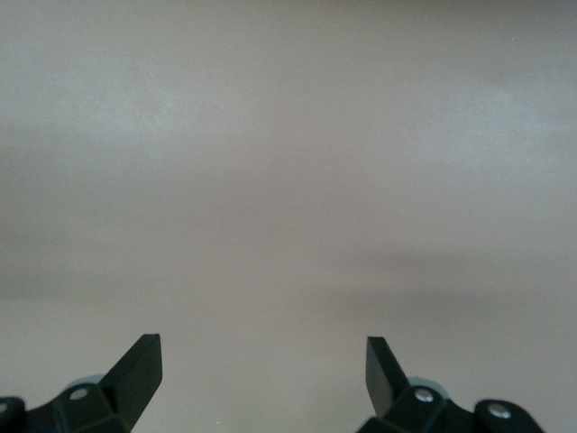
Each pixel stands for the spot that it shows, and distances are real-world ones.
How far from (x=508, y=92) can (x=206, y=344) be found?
650 millimetres

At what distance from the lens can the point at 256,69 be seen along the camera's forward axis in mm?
537

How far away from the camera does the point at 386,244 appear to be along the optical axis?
58.3 centimetres

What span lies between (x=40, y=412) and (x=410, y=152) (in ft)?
1.822

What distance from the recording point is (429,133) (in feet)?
1.826

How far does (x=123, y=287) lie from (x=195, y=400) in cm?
24.1

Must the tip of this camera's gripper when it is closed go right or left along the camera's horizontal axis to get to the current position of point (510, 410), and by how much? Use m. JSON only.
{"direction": "right", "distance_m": 0.071}

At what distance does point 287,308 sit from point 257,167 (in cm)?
24.3

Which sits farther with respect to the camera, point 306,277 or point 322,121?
point 306,277

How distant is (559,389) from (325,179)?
57.4 centimetres

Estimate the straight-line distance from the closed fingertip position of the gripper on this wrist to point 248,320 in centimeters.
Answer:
45.5

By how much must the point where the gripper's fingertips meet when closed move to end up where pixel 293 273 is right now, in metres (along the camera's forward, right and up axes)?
(0.424, 0.015, -0.034)

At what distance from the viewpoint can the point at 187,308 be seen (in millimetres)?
594

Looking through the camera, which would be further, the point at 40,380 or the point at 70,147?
the point at 40,380

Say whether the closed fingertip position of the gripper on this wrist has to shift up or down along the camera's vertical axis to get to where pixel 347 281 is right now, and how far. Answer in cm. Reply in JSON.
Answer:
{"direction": "down", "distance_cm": 4.9}

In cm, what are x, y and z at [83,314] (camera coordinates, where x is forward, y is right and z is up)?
(59.1, -35.5, -16.5)

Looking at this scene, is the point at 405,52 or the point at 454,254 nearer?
the point at 405,52

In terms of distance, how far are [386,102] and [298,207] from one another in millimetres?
217

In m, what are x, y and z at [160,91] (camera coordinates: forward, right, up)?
(0.539, -0.202, 0.196)

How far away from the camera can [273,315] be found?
1.962 ft

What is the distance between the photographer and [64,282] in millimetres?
582

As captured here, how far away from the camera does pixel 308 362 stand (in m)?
0.613

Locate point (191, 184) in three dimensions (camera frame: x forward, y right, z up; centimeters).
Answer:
(56.2, -16.0, 5.4)

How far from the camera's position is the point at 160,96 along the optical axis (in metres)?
0.540

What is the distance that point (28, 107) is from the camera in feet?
1.768
